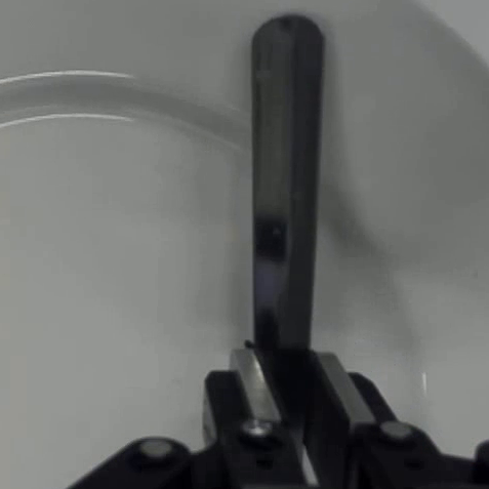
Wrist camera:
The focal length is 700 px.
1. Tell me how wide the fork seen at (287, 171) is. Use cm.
1.6
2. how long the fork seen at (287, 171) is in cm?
7.8
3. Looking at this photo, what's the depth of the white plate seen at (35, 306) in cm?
19.2
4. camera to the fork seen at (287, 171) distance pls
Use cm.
16.8
